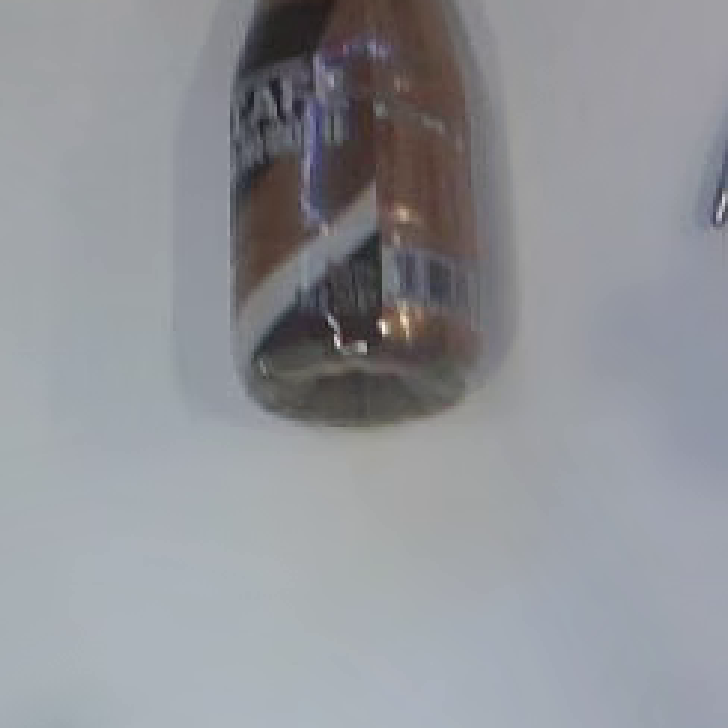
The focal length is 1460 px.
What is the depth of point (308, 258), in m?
0.326
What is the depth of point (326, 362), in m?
0.328
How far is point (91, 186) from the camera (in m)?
0.393
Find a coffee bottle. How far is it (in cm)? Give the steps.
Position in the image: (353, 198)
Edge pixels: (234, 138), (469, 138)
Span in pixels = 469 − 234 = 235 px
Real span ≈ 5.6 cm
Depth = focal length × real span ÷ span in pixels = 1460 × 5.6 ÷ 235 = 34.8 cm
